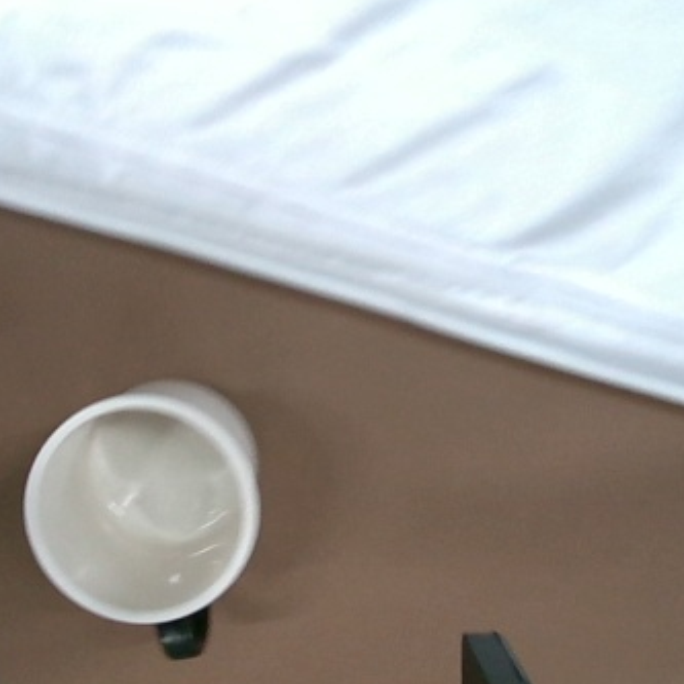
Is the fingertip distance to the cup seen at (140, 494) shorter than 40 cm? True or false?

true

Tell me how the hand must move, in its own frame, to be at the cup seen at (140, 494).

left 5.5 cm; down 2.9 cm; forward 21.2 cm

